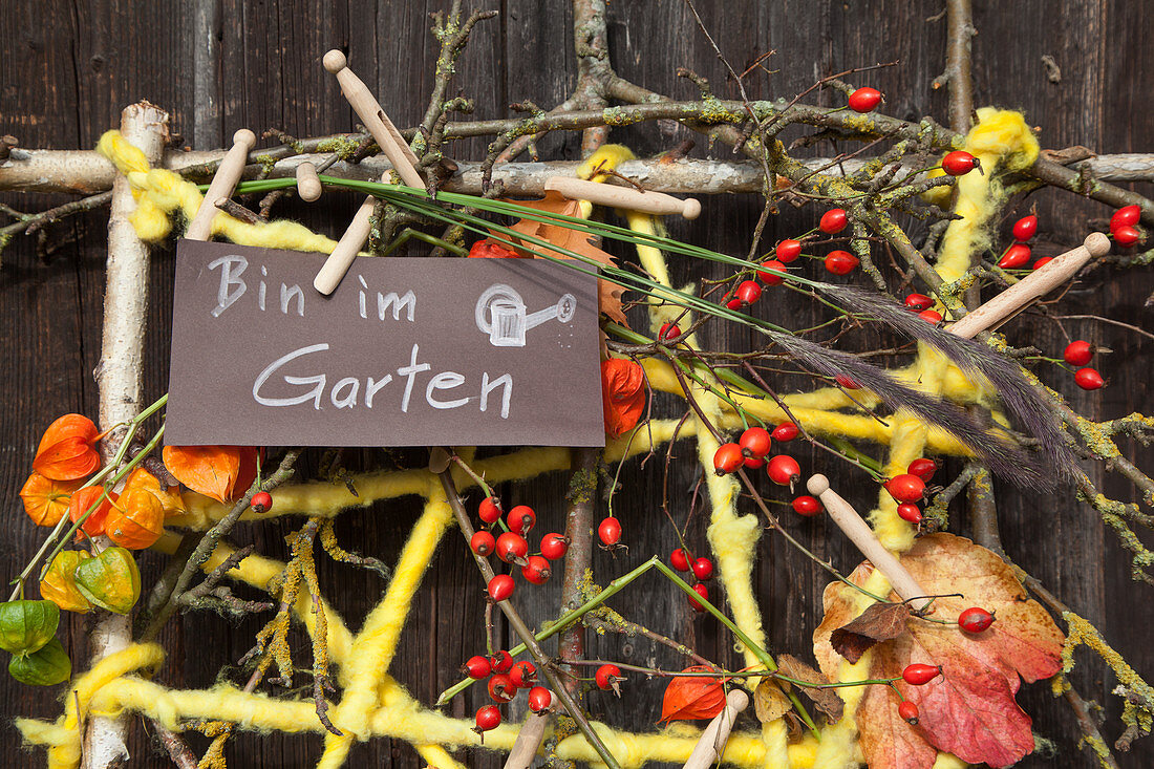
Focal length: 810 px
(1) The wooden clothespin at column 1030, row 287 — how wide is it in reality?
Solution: ~14 mm
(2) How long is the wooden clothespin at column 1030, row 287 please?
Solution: ~107 mm
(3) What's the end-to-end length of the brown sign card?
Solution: ~251 mm
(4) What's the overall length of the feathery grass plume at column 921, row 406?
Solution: ~170 mm
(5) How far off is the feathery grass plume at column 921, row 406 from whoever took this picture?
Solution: ~429 mm
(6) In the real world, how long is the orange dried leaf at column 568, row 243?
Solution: ~110 mm
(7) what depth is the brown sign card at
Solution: ~478 mm
